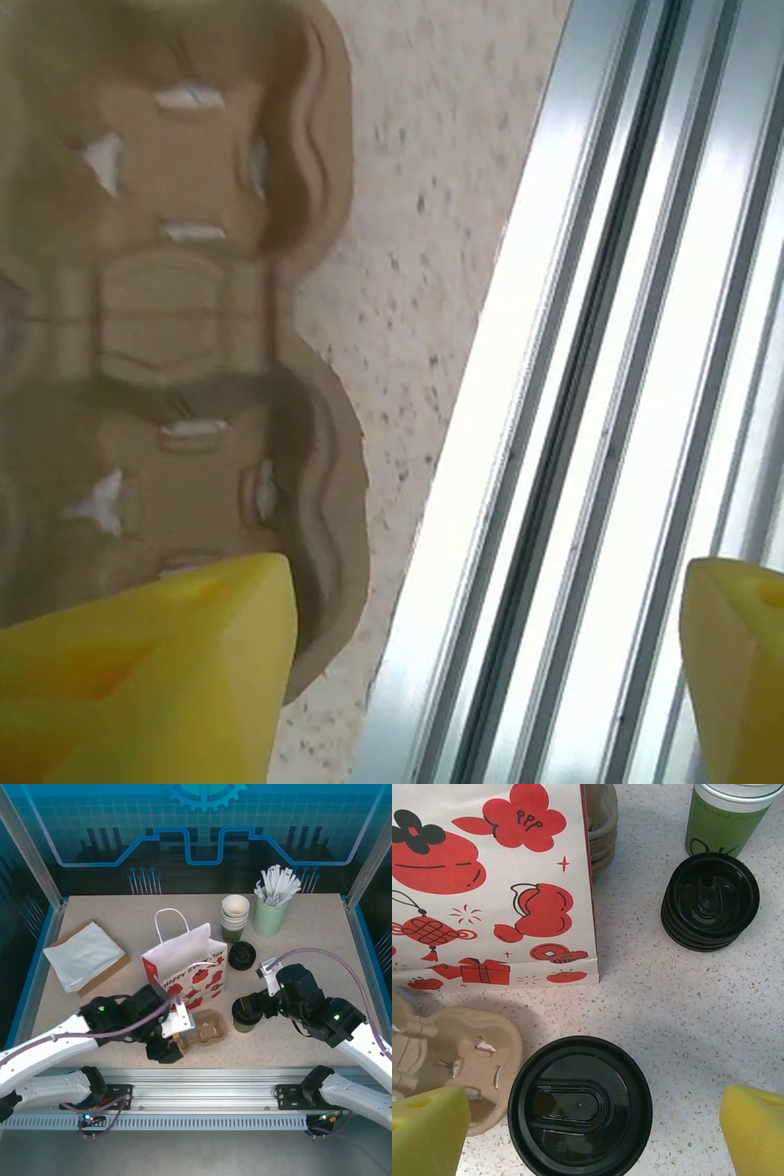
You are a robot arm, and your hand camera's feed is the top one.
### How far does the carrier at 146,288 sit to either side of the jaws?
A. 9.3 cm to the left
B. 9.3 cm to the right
A.

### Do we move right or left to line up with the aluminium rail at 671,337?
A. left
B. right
B.

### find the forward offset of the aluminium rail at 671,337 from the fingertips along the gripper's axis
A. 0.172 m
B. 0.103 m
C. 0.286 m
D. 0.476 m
A.

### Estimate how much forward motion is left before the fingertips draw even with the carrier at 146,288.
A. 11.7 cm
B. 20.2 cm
A.

